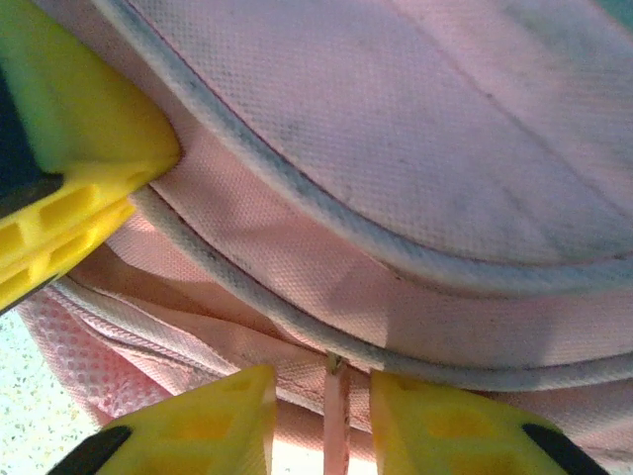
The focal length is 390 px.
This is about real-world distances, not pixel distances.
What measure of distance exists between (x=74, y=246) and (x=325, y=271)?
0.049 m

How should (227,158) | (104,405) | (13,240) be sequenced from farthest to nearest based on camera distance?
(104,405) → (227,158) → (13,240)

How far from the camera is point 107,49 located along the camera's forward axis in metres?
0.069

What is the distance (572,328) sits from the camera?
0.070 m

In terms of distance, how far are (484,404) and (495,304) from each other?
0.059 ft

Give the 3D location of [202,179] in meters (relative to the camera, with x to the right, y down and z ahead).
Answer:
(-0.024, -0.013, 0.080)

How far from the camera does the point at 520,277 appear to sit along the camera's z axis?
6.6cm

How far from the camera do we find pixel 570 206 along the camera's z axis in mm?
67

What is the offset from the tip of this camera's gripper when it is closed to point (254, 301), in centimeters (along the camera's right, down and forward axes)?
(-1.4, -2.3, -1.5)

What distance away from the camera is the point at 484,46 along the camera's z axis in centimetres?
6.7

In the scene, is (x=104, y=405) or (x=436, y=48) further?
(x=104, y=405)

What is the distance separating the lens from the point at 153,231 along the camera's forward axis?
91 millimetres

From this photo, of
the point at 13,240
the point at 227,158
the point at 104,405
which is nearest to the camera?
the point at 13,240

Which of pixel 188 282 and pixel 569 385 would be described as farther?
pixel 188 282

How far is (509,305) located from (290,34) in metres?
0.063

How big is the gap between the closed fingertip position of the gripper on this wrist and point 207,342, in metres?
0.030

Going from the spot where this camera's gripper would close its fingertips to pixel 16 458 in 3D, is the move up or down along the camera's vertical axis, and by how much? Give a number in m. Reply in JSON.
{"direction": "down", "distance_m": 0.081}

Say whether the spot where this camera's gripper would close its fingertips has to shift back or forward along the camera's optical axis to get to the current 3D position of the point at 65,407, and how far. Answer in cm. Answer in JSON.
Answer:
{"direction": "forward", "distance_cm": 10.3}

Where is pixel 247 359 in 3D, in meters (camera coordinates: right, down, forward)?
(-0.017, 0.028, 0.093)

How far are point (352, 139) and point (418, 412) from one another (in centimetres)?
5.0

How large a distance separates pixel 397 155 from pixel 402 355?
3.9 centimetres

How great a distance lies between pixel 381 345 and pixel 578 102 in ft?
0.184

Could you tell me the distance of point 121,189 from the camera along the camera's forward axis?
66mm

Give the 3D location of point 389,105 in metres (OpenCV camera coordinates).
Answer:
(0.013, -0.024, 0.069)

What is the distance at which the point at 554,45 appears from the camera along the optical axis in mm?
72

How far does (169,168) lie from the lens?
78mm
